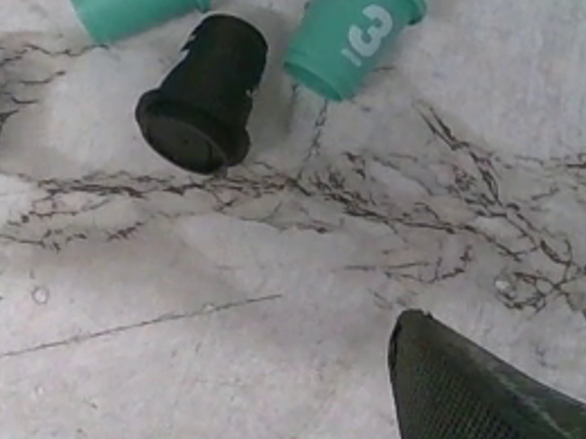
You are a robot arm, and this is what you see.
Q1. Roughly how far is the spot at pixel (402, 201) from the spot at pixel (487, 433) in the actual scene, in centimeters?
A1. about 19.0 centimeters

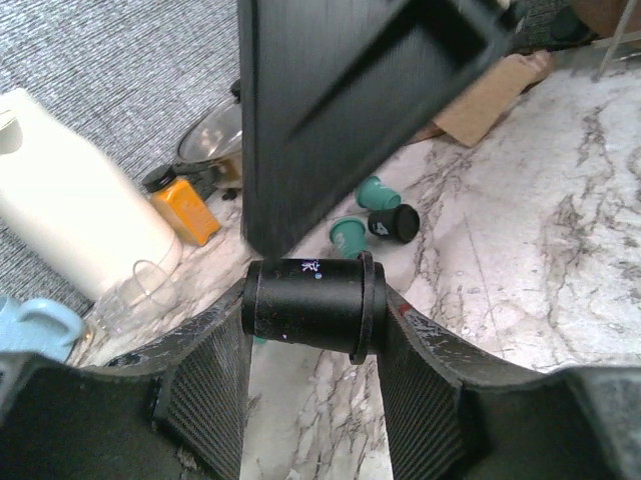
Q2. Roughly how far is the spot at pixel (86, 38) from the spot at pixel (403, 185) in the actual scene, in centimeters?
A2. about 47.8 centimeters

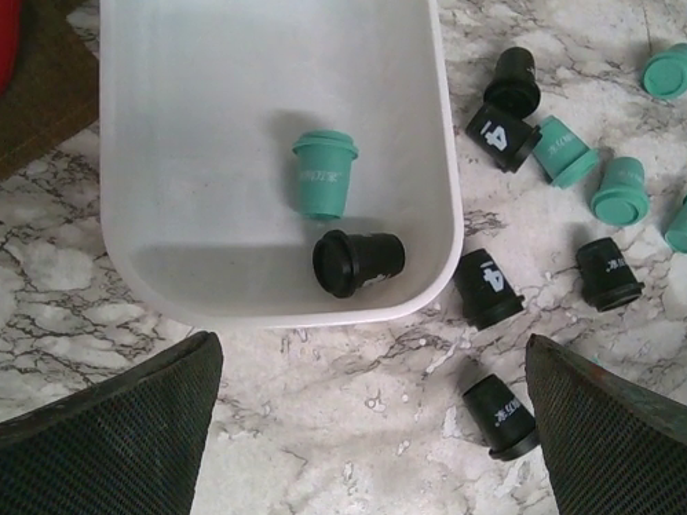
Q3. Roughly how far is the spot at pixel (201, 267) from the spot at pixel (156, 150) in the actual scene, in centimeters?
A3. about 6.7 centimeters

